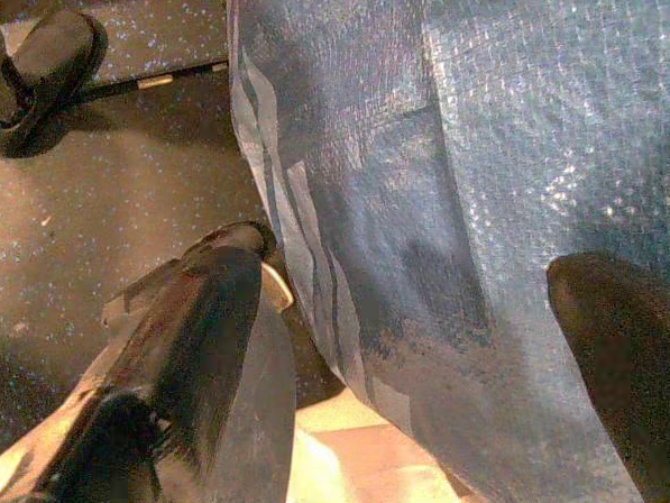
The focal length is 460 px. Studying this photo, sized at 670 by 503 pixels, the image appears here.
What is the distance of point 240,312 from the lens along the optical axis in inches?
3.30

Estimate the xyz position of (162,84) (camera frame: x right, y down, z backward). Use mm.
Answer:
(-220, -212, -576)

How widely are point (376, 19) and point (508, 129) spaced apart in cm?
7.4

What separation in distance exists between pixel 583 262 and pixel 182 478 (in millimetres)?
85

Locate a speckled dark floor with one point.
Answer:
[85, 203]

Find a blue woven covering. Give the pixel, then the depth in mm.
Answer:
[432, 203], 160 mm

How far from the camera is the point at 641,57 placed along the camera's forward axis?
0.091m

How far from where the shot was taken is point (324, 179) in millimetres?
233

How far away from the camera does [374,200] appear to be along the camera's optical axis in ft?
0.643

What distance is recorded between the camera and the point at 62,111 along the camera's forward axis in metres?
0.564

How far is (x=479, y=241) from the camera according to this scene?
5.52 inches

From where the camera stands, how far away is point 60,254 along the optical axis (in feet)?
1.935

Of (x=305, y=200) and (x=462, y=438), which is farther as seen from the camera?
(x=305, y=200)

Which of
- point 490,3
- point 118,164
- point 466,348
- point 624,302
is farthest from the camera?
point 118,164

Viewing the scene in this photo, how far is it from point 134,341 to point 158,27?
0.605 meters

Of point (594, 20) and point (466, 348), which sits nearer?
point (594, 20)

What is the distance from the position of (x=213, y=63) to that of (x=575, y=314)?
0.583 meters

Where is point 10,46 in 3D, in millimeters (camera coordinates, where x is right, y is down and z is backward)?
(-382, -241, -537)

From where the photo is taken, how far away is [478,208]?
136 millimetres
